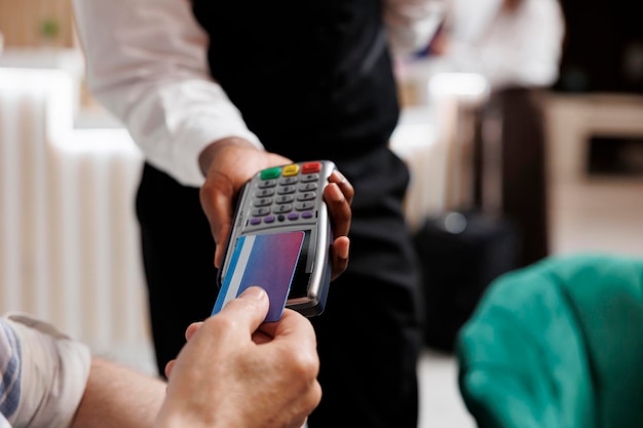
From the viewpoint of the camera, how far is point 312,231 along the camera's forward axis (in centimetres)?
59

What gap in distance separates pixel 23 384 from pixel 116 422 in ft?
0.29

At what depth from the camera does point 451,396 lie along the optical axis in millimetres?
2162

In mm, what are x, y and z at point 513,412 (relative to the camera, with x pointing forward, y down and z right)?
(880, 238, 230)

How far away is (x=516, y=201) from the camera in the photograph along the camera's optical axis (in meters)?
2.74

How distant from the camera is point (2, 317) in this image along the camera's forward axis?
2.15 feet

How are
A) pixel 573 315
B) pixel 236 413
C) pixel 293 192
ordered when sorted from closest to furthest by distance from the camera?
pixel 236 413, pixel 293 192, pixel 573 315

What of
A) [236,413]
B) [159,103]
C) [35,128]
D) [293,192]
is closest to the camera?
[236,413]

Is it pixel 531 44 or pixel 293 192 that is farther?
pixel 531 44

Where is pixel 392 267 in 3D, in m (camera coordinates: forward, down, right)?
(0.97, 0.07, 0.09)

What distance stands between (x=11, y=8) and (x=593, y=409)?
2.01 m

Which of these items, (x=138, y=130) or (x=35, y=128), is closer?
(x=138, y=130)

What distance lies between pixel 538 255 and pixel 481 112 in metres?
0.65

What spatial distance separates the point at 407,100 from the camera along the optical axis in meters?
2.92

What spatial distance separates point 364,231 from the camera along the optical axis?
930mm

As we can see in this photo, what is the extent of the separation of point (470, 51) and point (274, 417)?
258cm

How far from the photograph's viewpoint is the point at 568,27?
21.1ft

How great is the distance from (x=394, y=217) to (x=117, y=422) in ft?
1.54

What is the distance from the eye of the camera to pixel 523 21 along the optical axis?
2734 mm

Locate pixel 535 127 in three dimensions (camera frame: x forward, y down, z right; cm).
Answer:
(268, -31, 78)

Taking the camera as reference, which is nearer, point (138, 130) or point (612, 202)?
point (138, 130)

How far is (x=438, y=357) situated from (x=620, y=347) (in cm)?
144

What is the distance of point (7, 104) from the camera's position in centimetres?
213
